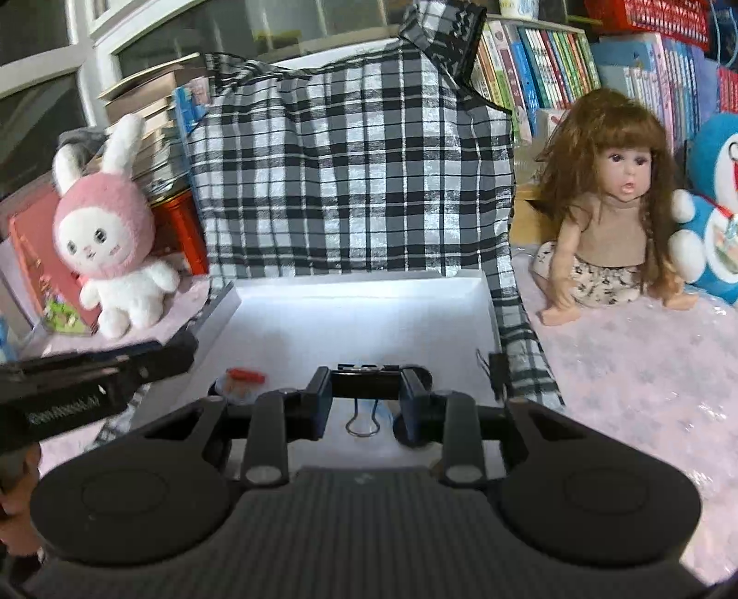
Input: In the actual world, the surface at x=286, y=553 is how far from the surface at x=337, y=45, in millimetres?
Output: 740 mm.
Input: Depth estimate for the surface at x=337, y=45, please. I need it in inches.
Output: 21.7 in.
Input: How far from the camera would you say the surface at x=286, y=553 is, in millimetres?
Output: 37 mm.
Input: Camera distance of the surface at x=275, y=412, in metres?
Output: 0.081 m.
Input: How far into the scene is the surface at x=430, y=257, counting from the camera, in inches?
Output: 15.5 in.
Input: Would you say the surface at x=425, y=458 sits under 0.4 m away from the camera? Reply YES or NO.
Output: YES.
